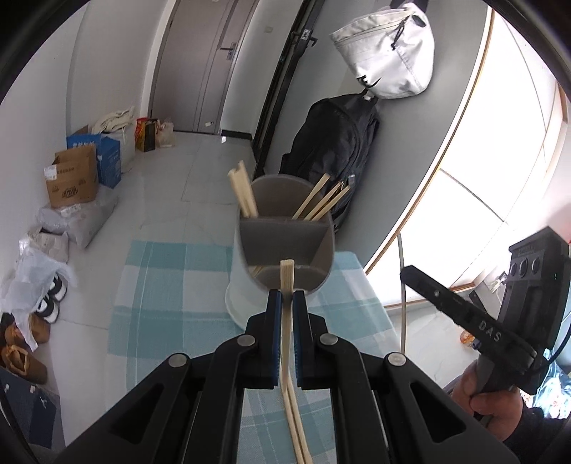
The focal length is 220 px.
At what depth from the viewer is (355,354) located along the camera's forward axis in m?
0.071

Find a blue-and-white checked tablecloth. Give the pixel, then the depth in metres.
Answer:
[171,285], 0.288 metres

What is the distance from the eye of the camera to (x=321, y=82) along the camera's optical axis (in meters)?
0.799

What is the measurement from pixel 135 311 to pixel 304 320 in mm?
260

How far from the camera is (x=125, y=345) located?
19.6 cm

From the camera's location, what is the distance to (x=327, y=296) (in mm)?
371

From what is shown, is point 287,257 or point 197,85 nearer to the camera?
point 287,257

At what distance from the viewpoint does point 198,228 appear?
1006mm

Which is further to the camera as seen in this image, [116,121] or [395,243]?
[116,121]

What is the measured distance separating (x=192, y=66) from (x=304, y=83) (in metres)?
1.546

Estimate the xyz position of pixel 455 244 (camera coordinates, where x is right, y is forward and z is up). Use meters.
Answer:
(0.622, 0.626, -0.003)

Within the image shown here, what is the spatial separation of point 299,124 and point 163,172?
3.145 ft

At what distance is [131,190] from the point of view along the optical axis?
1.048 metres

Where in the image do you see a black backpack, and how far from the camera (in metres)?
(335, 143), 0.457 metres

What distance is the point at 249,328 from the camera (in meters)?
0.093

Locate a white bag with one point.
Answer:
(389, 46)

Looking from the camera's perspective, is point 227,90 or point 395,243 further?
point 227,90

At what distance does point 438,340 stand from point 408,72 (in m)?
1.326

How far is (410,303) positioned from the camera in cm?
88.6

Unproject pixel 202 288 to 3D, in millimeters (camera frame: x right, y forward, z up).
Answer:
(-122, 305, -67)
